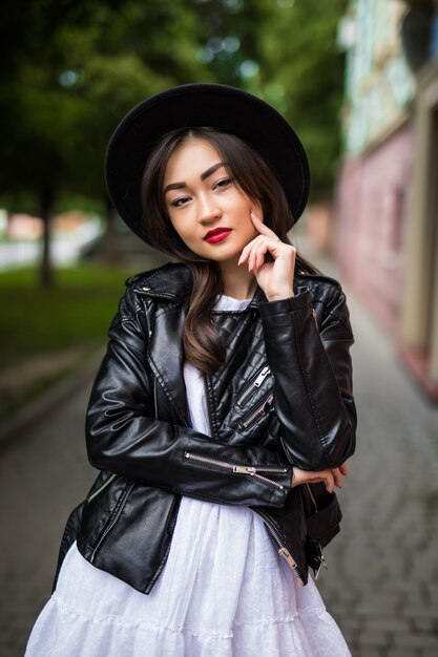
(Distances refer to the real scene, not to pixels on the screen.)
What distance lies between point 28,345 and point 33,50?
4.51m

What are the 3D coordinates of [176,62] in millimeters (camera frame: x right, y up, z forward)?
(-1114, 7060, 20031)

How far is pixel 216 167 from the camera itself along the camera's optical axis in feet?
5.89

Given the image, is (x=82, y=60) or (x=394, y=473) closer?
(x=394, y=473)

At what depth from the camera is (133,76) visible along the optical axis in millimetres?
16922

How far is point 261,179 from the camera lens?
6.10 ft

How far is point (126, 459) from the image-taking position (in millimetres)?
1717

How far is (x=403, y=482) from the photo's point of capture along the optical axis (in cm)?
546

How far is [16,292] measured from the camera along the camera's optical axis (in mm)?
18797

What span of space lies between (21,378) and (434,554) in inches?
227

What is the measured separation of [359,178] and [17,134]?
11257 mm

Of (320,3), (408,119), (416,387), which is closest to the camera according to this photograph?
(416,387)

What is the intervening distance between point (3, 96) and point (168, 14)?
6.36 meters

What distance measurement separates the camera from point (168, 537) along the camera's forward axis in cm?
174

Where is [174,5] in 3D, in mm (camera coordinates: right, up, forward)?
(-934, 6840, 16000)

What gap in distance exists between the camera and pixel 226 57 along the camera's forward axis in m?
26.4

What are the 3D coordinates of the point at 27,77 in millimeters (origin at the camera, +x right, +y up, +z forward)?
(-2945, 3876, 11641)

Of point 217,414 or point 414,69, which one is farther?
point 414,69

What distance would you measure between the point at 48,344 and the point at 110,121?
22.2 ft

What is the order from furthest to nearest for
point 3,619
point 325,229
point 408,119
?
point 325,229
point 408,119
point 3,619

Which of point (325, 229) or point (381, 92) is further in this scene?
point (325, 229)

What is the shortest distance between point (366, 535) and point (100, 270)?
74.5 ft

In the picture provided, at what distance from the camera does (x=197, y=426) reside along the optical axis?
1.82 m
